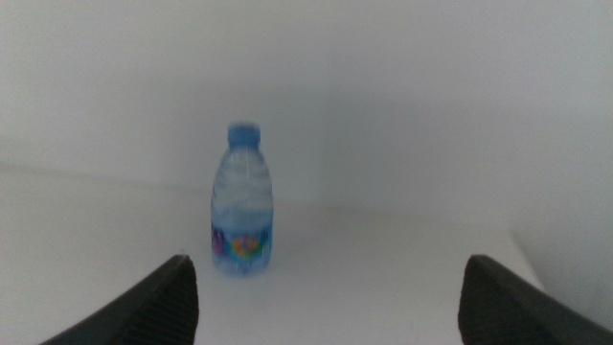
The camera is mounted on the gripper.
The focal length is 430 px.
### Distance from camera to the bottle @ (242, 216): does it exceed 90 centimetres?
No.

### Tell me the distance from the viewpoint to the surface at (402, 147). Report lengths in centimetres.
59.8

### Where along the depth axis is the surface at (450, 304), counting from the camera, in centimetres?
45.5

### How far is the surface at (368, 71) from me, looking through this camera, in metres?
0.564

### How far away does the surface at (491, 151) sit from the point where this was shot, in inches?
23.1

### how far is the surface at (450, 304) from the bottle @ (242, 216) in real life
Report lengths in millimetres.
236

